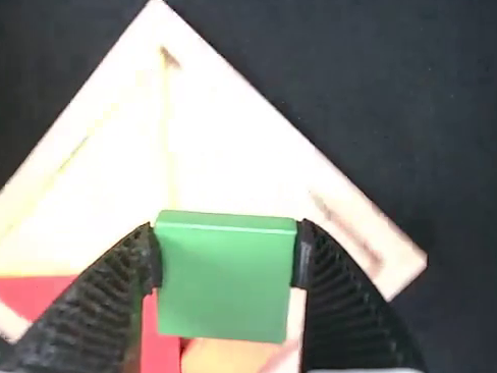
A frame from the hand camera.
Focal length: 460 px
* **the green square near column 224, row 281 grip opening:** 3.5 cm
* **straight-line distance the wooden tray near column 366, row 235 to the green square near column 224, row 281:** 5.9 cm
